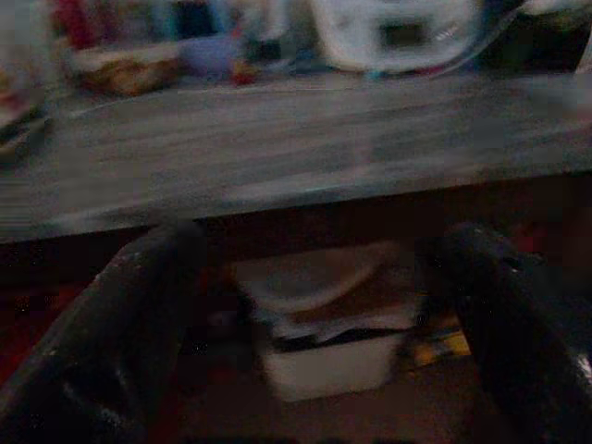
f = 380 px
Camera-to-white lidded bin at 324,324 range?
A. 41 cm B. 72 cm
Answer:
B
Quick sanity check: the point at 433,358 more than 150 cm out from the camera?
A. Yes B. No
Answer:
B
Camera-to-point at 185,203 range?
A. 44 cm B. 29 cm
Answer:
B
